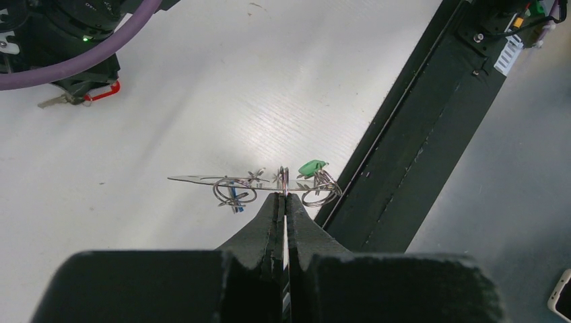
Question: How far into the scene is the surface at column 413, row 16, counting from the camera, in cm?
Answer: Around 44.8 cm.

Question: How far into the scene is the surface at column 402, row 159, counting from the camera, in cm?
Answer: Around 44.8 cm.

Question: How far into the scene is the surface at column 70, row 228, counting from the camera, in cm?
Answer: Around 37.4 cm.

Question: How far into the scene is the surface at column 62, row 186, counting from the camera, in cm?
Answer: Around 37.2 cm.

